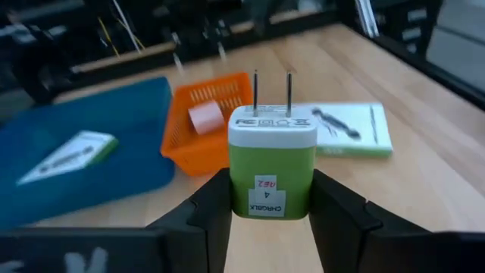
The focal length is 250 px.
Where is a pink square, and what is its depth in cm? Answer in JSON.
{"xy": [204, 117], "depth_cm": 35.1}
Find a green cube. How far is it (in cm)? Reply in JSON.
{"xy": [271, 163], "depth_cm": 8.6}
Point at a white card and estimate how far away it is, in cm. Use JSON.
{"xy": [68, 154], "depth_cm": 36.4}
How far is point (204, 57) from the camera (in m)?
0.586
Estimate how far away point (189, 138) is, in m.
0.353
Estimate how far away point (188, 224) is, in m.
0.061
